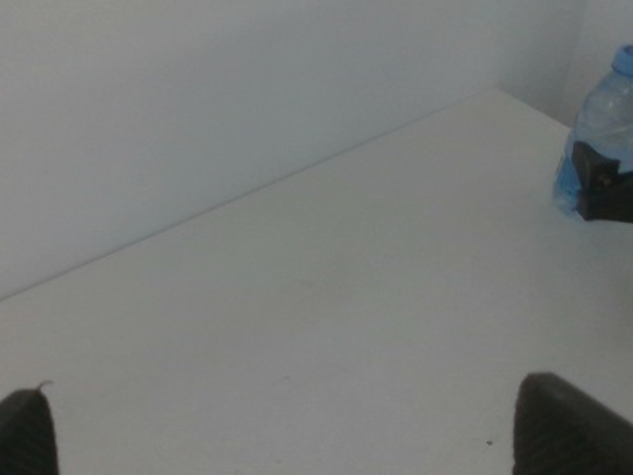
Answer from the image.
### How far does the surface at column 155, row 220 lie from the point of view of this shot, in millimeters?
701 mm.

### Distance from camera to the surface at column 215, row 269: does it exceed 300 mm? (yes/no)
yes

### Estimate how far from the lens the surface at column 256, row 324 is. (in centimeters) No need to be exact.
Approximately 62 cm.

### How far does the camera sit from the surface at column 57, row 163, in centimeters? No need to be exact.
Around 60 cm.

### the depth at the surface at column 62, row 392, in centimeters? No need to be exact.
57 cm or so.

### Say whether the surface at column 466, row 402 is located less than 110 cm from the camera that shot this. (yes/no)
yes

